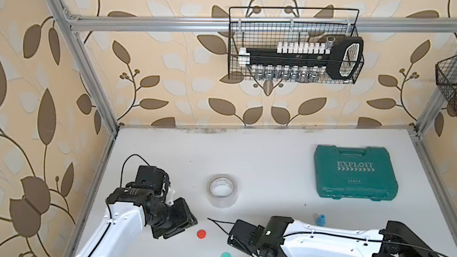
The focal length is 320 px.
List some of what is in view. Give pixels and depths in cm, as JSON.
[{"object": "green tool case", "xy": [340, 172], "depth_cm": 104.3}, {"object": "clear tape roll", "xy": [222, 190], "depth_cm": 104.3}]
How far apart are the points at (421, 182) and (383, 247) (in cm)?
68.6
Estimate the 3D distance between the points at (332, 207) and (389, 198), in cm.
18.0
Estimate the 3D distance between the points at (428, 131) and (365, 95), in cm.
31.0
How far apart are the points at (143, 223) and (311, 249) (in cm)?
31.2
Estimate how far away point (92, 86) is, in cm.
110.6
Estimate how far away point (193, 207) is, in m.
1.07
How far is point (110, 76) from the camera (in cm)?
109.0
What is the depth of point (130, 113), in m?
1.22
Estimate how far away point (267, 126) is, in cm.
126.0
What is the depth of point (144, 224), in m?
0.61
